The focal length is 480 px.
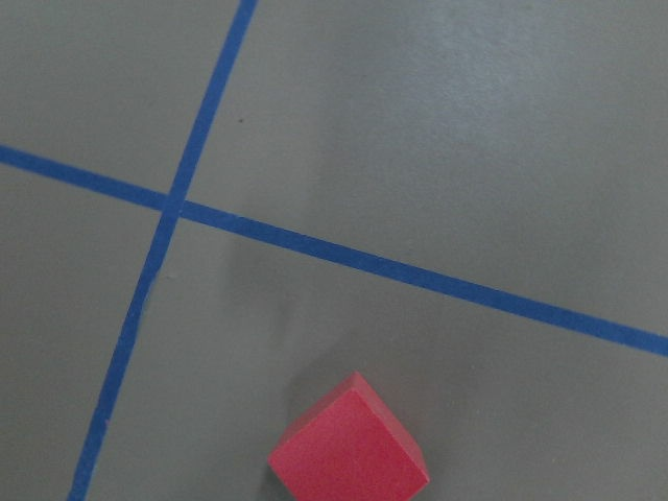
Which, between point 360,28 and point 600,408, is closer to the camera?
point 600,408

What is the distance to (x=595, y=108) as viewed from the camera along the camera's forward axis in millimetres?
263

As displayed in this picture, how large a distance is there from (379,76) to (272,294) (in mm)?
136

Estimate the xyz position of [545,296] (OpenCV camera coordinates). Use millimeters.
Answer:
(112, 25, 254)

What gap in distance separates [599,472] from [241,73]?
28.7cm

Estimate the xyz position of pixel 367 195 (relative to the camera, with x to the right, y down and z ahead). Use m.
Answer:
(0.019, -0.029, 0.265)

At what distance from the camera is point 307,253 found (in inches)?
10.38

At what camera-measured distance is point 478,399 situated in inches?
9.90

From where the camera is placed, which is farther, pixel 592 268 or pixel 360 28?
pixel 360 28

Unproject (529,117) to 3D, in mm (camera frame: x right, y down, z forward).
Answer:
(107, -72, 264)

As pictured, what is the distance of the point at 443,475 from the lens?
0.816 feet

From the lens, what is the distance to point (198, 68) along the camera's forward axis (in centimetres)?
27.8

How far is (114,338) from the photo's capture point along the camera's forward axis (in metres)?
0.27

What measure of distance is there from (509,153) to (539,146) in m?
0.02

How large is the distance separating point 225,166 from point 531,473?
230mm

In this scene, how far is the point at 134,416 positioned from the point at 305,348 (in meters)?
0.10

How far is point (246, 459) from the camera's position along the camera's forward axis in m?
0.25

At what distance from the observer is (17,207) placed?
0.28 metres

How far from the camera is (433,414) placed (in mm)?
252

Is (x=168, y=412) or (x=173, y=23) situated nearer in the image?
(x=168, y=412)

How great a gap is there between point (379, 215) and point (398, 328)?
0.06 m
